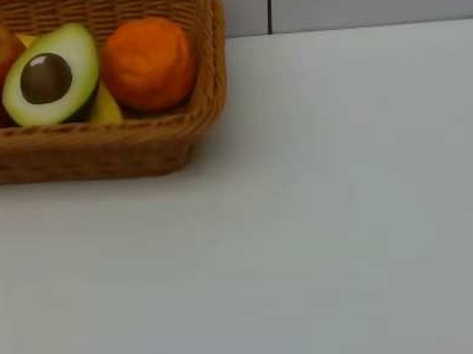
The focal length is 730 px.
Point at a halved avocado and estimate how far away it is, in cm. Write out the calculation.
Position in the image: (54, 81)
Endpoints: (6, 77), (98, 71)
Size in pixels = sqrt((98 - 6)^2 + (77 - 71)^2) = 92 px
Actual size: about 6.6 cm
Depth = focal length * actual size / size in pixels = 730 * 6.6 / 92 = 52.4 cm
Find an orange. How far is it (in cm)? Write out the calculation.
Position in the image: (147, 60)
Endpoints: (139, 19), (155, 110)
Size in pixels = sqrt((155 - 139)^2 + (110 - 19)^2) = 92 px
Actual size: about 7.1 cm
Depth = focal length * actual size / size in pixels = 730 * 7.1 / 92 = 56.3 cm
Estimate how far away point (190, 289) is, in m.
0.484
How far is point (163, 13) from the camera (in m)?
0.640
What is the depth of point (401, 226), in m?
0.517
